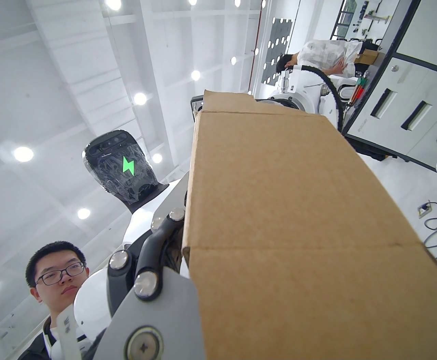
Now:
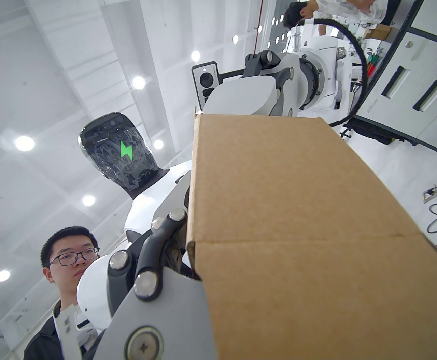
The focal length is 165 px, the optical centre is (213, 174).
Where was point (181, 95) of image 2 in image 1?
[181, 111]
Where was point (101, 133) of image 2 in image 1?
[105, 149]
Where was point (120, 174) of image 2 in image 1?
[121, 188]
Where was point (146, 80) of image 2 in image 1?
[147, 97]
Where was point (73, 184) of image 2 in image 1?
[69, 197]
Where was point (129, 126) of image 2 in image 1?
[132, 142]
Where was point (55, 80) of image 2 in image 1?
[58, 94]
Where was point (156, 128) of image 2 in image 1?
[155, 142]
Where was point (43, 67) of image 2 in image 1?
[47, 81]
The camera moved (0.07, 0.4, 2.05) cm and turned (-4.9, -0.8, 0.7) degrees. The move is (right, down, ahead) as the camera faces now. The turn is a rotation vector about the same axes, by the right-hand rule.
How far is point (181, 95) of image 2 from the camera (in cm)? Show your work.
In image 1: (181, 111)
Lens distortion: small
Without the rotation = (181, 111) rotated by (4.9, 0.8, -0.7) degrees = (181, 95)
Disparity in x = 181 - 181 = 0 px, too small to triangulate
Estimated depth ≈ 447.8 cm
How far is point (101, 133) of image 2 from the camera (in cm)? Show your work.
In image 1: (105, 149)
Lens distortion: small
Without the rotation = (105, 149) rotated by (4.9, 0.8, -0.7) degrees = (106, 136)
Disparity in x = 106 - 101 = 5 px, too small to triangulate
Estimated depth ≈ 42.3 cm
